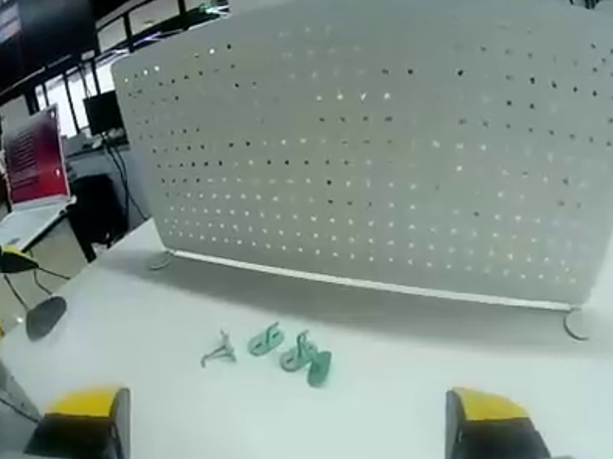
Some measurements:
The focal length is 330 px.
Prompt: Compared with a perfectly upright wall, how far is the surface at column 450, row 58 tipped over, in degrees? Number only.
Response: 0

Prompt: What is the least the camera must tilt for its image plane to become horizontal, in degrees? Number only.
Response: 61

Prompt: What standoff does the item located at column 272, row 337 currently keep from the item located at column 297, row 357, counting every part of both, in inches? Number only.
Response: 0.9

